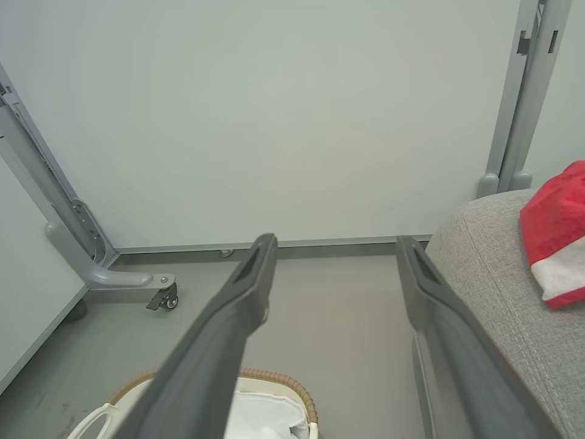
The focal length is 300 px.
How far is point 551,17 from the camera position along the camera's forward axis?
1.413ft

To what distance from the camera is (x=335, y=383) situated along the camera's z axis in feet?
1.74

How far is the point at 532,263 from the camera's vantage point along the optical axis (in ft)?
0.77

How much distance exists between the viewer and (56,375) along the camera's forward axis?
26.06 inches

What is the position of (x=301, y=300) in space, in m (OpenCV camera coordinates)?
(0.022, 0.192, 0.704)

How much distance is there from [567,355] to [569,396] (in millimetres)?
28

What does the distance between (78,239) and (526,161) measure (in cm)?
104.9

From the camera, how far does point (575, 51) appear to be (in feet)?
1.46

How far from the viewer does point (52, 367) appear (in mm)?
679

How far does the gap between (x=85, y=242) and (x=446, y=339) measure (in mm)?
931

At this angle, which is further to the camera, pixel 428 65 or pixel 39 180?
pixel 39 180

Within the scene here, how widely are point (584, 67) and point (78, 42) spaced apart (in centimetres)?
91.3

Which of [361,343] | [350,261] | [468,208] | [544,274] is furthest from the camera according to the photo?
[350,261]

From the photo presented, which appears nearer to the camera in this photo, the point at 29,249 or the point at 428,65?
the point at 428,65

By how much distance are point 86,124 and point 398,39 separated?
64.8 cm

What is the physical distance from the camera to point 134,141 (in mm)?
673

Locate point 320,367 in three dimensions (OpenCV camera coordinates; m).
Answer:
(0.054, 0.282, 0.562)

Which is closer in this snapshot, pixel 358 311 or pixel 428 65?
pixel 428 65

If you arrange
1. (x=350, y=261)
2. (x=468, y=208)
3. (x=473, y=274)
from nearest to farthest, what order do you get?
(x=473, y=274) → (x=468, y=208) → (x=350, y=261)

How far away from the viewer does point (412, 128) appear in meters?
0.57

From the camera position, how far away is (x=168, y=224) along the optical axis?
79.4cm

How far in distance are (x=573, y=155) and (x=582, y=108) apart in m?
0.10

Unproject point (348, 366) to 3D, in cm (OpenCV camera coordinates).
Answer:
(10.5, 27.7, 55.3)
